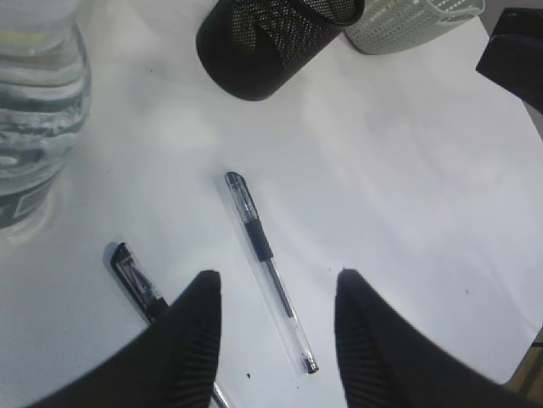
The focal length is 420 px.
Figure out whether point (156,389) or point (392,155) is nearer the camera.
Point (156,389).

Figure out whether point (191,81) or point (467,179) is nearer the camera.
Point (191,81).

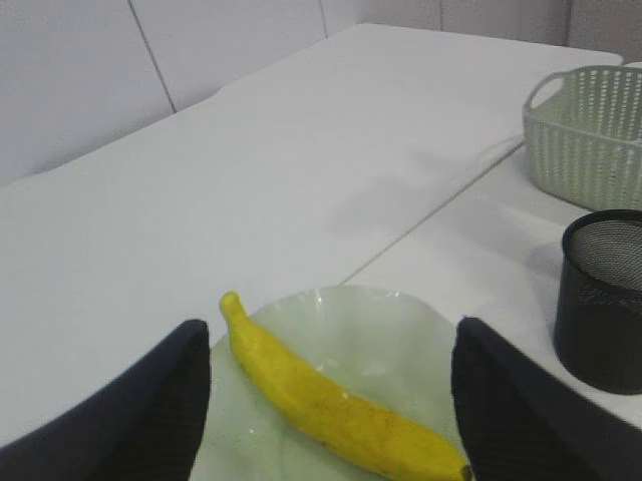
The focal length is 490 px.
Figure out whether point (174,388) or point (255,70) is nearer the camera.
Point (174,388).

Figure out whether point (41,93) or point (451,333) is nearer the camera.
Point (451,333).

